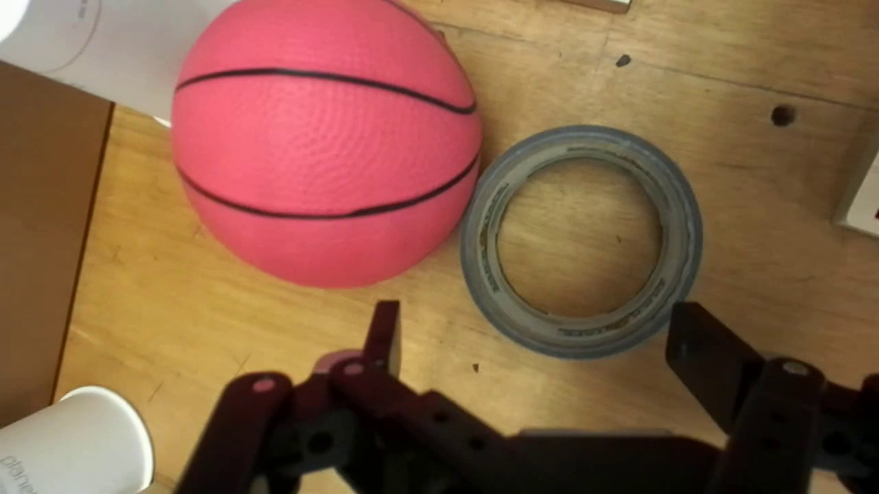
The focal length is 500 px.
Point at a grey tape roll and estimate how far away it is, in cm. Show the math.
Position in the image: (596, 337)
Edge pixels: (544, 353), (619, 130)
Size in pixels = √((619 − 544)² + (353 − 130)²) = 235 px
Real size ≈ 10.3 cm
Distance = focal length × real size / size in pixels = 500 × 10.3 / 235 = 21.9 cm
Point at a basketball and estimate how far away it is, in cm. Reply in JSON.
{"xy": [327, 127], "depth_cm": 15.6}
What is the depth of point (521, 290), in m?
0.25
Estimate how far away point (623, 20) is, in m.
0.23
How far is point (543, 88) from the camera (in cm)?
23.8
